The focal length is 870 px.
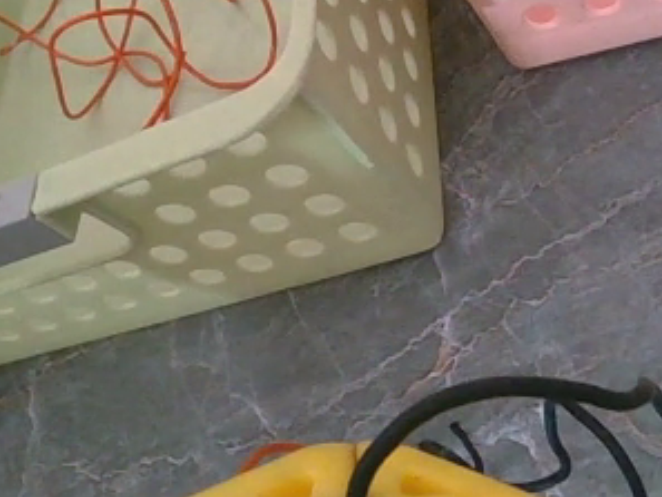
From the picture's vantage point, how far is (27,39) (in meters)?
0.363

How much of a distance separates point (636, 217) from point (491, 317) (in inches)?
1.59

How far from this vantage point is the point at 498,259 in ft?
0.693

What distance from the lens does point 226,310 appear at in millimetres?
249

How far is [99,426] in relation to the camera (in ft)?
0.837

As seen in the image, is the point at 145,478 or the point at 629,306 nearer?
the point at 629,306

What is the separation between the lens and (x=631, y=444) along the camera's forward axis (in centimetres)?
17.8

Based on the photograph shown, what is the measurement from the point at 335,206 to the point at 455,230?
0.133 feet

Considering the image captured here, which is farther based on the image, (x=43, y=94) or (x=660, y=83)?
(x=43, y=94)

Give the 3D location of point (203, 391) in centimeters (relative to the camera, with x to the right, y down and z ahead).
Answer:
(-3.4, 3.8, 24.1)

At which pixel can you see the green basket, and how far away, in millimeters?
(371, 186), 188 millimeters

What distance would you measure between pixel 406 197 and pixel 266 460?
7.4 cm

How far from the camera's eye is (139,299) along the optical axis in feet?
0.782

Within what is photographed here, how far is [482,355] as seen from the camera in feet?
0.666

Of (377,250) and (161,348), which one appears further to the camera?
(161,348)

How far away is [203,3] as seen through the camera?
314 mm

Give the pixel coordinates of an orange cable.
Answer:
(114, 7)

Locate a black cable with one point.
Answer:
(507, 386)

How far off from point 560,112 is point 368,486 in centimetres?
15.8

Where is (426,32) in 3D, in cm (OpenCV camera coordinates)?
(2.7, -6.2, 24.3)
